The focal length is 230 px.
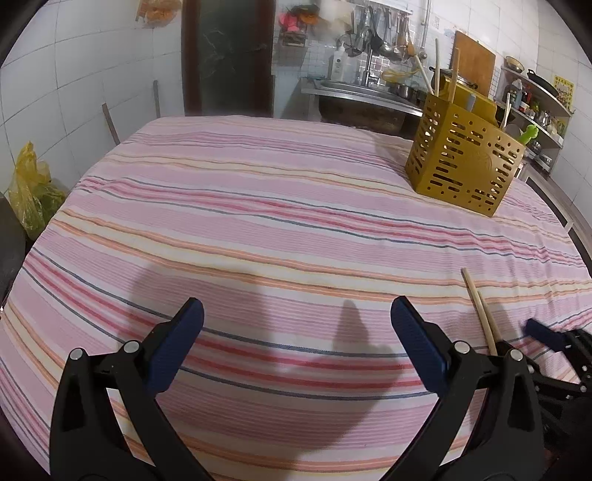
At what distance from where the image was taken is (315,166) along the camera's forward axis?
0.893ft

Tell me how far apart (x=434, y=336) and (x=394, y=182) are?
0.775ft

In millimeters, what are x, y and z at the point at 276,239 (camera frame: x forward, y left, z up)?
(183, 16, -3)

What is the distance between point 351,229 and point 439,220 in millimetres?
118

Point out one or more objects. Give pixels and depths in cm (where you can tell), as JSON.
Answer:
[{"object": "pink striped tablecloth", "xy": [259, 207], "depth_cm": 20.8}, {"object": "green-tipped utensil", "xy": [528, 133]}, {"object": "yellow perforated plastic utensil holder", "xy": [464, 168], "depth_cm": 22.5}]

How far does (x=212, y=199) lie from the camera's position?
21.0 centimetres

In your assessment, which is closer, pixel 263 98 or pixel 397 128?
pixel 397 128

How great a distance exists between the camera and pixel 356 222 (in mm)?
207

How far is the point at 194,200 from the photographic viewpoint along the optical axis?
0.205m

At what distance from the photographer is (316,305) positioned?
145mm

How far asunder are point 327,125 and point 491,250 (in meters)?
0.344

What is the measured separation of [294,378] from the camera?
110mm

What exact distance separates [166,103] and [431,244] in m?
1.825

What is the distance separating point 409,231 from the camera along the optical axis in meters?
0.206

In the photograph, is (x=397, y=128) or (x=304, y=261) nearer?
(x=304, y=261)

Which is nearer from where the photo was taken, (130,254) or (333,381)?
(333,381)

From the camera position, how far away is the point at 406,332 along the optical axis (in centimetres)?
9.0

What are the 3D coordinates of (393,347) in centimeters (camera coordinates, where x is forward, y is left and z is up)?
(12.5, -6.3, -7.3)
